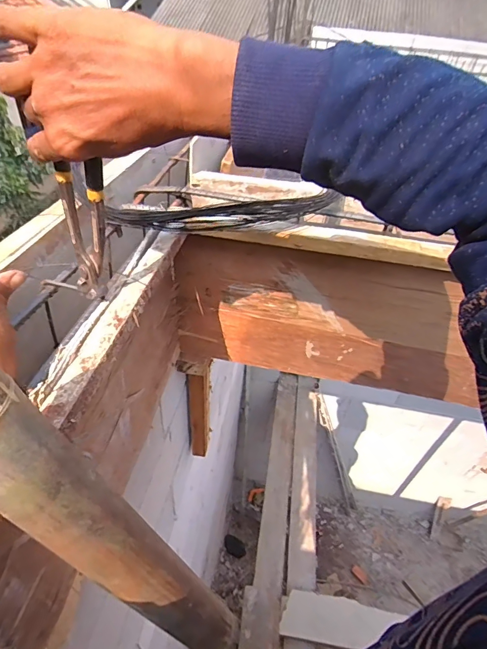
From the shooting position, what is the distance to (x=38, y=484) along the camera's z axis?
0.22 meters

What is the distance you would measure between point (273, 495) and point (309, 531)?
26.3 centimetres

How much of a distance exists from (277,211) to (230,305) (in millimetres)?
202

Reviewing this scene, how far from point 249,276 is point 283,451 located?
6.588 ft

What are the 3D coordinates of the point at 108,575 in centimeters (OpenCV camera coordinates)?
(-9.9, 18.5, 28.2)

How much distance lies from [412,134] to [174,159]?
597 mm

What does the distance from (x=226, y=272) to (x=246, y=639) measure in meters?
0.48

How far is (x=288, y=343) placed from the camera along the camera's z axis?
0.67 m

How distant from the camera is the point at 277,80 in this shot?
0.22 m

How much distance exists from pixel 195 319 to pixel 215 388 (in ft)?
3.10

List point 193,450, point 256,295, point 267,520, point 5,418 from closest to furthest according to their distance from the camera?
point 5,418, point 256,295, point 193,450, point 267,520

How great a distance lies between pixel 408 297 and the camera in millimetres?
569

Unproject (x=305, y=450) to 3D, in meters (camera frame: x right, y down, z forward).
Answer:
(0.393, 0.806, 2.443)

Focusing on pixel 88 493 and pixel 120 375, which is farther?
pixel 120 375

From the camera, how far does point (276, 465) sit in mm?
2337

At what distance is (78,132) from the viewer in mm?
247

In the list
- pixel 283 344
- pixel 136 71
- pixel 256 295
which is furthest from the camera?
pixel 283 344

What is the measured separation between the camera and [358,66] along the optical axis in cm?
21.3

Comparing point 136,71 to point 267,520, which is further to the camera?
point 267,520

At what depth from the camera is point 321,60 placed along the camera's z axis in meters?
0.21

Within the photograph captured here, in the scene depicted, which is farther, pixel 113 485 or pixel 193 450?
pixel 193 450

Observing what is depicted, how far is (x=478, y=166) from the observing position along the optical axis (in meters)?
0.21

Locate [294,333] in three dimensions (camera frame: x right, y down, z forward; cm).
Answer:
(8.8, 1.5, 65.6)
